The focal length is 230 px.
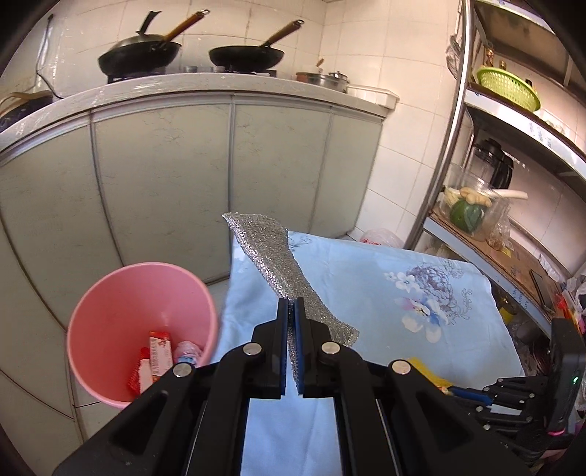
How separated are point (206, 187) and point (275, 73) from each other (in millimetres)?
565

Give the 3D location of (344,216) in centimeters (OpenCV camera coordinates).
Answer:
(27.9, -17.2, 117.5)

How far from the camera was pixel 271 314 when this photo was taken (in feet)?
0.91

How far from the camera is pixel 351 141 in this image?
88.2 centimetres

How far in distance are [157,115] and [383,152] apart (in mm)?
1001

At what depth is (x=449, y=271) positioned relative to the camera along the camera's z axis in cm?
37.5

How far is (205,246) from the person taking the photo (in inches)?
29.55

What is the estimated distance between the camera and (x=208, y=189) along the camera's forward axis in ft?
2.10

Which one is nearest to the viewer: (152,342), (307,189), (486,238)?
(152,342)

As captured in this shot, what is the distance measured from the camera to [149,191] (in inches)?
20.58

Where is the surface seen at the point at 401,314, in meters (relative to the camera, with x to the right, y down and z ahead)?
(0.168, 0.100, 0.305)

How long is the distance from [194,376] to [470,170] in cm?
93.1

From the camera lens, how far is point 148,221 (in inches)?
22.35

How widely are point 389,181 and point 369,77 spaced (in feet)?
1.91

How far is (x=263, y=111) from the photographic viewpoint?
592 millimetres

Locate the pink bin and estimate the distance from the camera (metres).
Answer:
[139,293], 0.307 metres

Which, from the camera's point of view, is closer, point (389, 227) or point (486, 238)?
point (486, 238)

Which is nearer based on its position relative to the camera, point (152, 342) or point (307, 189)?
point (152, 342)
